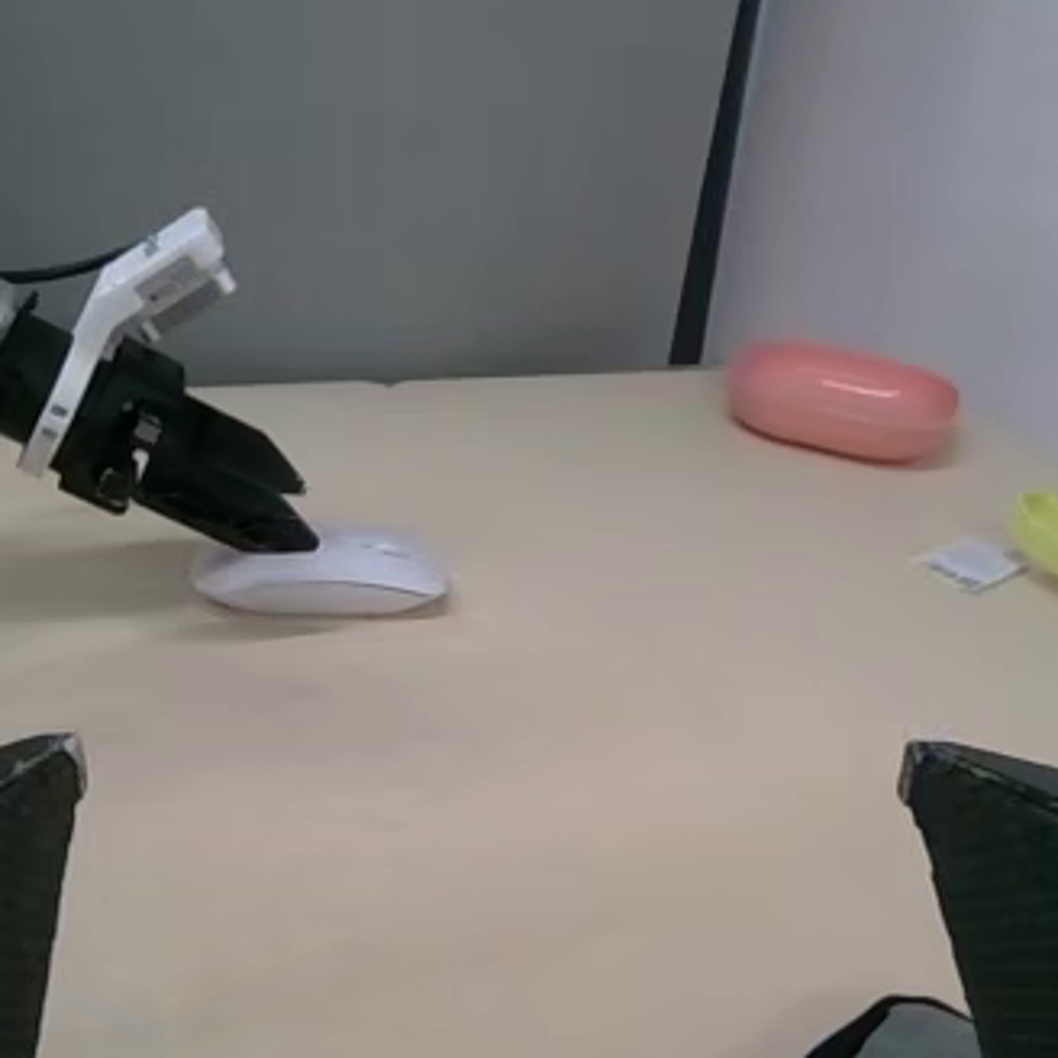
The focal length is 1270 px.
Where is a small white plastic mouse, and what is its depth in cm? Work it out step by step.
Location: (366, 569)
Endpoints: (195, 570), (443, 570)
Apparent span = 443 - 195 = 248 px
Actual span ≈ 10.9 cm
Depth = focal length × actual span / apparent span = 1270 × 10.9 / 248 = 55.8 cm
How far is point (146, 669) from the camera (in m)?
0.49
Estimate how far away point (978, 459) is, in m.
0.80
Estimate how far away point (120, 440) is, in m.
0.49
